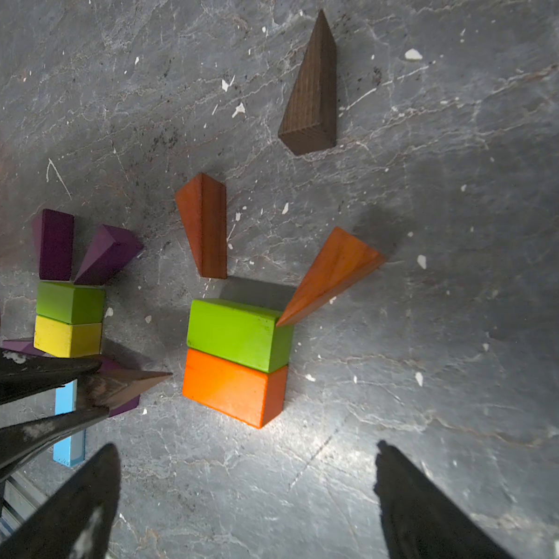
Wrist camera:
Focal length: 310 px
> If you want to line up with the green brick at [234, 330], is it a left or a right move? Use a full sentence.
To line up with the green brick at [234, 330], the gripper must shift left.
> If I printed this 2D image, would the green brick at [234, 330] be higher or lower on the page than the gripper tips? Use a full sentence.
The green brick at [234, 330] is higher in the 2D image.
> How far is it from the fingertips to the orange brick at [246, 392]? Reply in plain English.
Straight-line range from the fingertips to the orange brick at [246, 392]: 86 millimeters.
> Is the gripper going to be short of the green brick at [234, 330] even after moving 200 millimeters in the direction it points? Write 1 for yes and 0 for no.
0
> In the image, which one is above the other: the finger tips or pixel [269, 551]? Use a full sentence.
The finger tips appear above pixel [269, 551] in the image.
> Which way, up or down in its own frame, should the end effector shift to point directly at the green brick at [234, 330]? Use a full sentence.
To aim directly at the green brick at [234, 330], the end effector must shift, in its own frame, down.
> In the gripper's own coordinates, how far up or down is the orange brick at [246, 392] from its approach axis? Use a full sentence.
The TCP, moving up or down in gripper coordinates to center on the orange brick at [246, 392], needs to go 47 millimeters down.
